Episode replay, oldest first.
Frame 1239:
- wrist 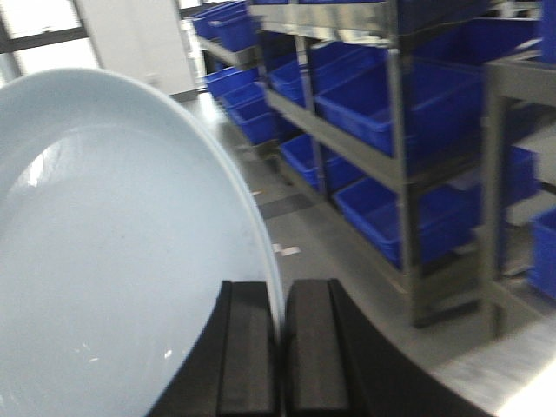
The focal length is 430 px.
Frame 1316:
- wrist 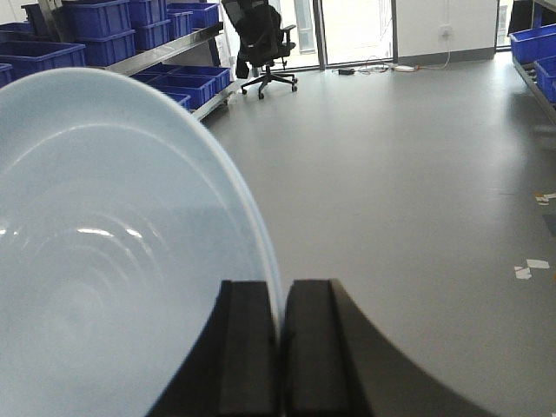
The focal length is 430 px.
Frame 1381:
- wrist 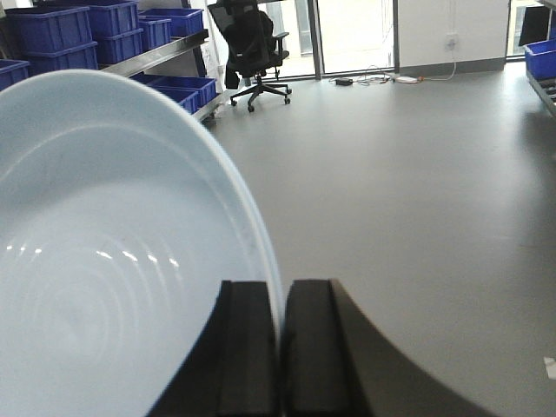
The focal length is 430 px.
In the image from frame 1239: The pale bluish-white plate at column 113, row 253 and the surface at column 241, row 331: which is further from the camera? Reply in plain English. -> The pale bluish-white plate at column 113, row 253 lies farther out.
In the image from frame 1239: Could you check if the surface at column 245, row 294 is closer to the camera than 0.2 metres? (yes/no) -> Yes
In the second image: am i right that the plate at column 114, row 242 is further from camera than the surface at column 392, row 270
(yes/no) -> No
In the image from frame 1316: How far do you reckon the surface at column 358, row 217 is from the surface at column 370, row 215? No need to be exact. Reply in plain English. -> roughly 0.05 metres
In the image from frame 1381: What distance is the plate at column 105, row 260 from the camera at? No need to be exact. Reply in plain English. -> The camera is 0.17 metres from the plate at column 105, row 260.
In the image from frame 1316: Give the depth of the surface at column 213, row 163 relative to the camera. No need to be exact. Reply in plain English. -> Close to 0.15 metres.
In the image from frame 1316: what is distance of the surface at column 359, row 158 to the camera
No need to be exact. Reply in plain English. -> About 2.62 metres from the camera.
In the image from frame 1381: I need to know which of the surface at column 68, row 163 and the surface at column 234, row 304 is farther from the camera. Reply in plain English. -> I'd go with the surface at column 68, row 163.
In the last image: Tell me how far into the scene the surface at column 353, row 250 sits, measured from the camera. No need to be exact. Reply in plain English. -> The depth is 1.82 metres.
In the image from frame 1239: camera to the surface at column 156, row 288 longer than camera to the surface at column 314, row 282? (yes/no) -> Yes
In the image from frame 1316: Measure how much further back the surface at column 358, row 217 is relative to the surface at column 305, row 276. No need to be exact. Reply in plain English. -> Just about 0.37 metres.
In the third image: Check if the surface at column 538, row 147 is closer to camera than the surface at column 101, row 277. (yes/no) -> No
